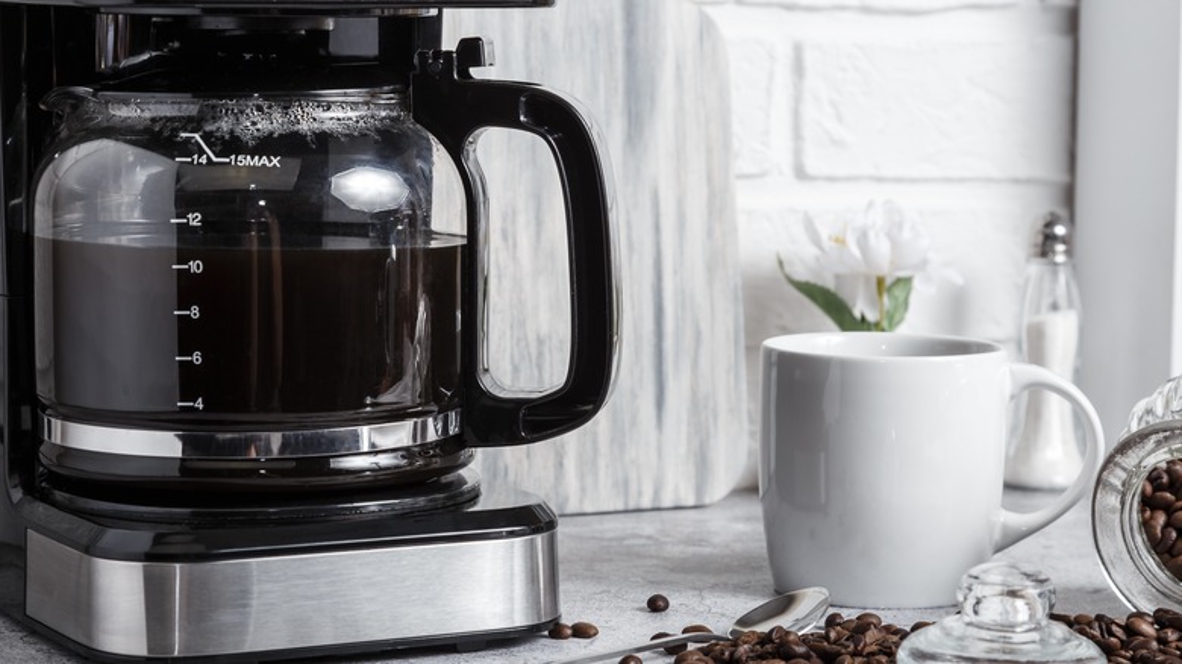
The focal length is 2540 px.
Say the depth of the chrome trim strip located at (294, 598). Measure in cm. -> 82.5 cm
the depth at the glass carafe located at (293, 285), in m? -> 0.836 m
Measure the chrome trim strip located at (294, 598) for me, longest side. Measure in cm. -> 17.2 cm
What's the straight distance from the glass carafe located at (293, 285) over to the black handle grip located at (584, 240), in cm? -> 10.1 cm
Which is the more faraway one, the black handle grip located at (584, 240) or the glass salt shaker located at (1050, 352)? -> the glass salt shaker
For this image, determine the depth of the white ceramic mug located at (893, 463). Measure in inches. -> 35.8 in
